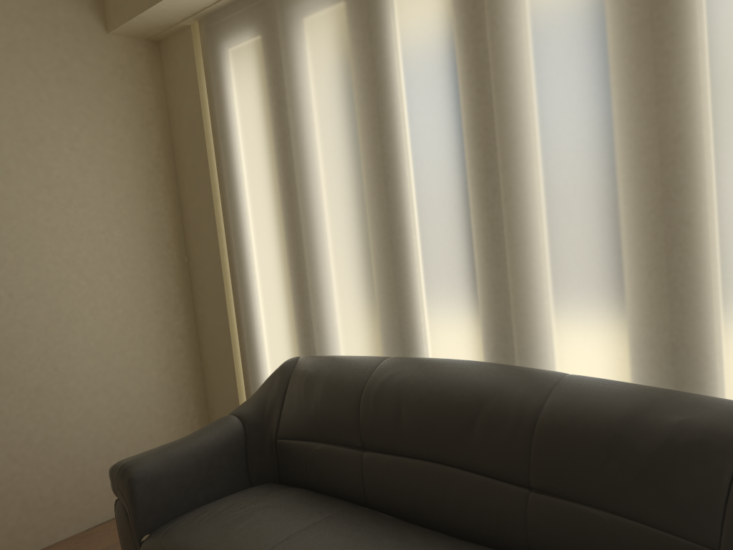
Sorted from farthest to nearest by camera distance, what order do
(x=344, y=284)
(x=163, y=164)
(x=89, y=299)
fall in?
(x=163, y=164) > (x=89, y=299) > (x=344, y=284)

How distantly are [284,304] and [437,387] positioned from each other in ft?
4.09

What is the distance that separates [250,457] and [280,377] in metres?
0.36

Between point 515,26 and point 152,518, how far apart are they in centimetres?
219

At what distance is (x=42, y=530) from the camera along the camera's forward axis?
317 cm

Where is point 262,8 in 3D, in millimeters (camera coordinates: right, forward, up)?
(-492, 2998, 1256)

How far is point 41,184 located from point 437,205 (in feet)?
6.71

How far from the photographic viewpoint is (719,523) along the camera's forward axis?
60.5 inches

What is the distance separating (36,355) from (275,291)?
122 cm

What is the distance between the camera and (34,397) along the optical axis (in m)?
3.15

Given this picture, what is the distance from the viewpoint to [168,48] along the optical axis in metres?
3.61

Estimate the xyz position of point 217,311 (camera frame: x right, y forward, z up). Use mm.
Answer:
(-852, 3642, -211)

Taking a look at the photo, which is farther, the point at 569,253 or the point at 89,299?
the point at 89,299

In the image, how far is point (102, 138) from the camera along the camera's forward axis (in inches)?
135

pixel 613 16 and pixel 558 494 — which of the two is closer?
pixel 558 494

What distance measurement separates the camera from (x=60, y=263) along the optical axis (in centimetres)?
325

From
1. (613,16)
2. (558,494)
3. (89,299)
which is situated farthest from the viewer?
(89,299)

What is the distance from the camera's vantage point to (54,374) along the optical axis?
10.6ft

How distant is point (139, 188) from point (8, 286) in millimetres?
864

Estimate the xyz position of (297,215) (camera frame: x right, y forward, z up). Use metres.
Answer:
(-0.33, 3.04, 0.28)

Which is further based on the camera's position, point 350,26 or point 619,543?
point 350,26

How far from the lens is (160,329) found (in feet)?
12.0

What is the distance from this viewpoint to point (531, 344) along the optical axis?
2.28m
